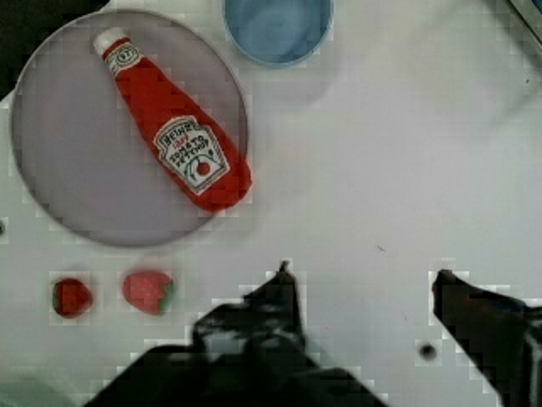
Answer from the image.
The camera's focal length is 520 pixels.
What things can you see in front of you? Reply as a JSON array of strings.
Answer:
["round grey plate", "red ketchup bottle", "blue bowl or cup", "two small red strawberry-like objects", "black gripper fingers", "white table surface"]
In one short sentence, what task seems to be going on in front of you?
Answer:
I seem to be picking up or sorting toy food items on a table.
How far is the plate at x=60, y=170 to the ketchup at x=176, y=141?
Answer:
151 millimetres
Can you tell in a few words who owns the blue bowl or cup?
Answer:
No, the photo can't show that.
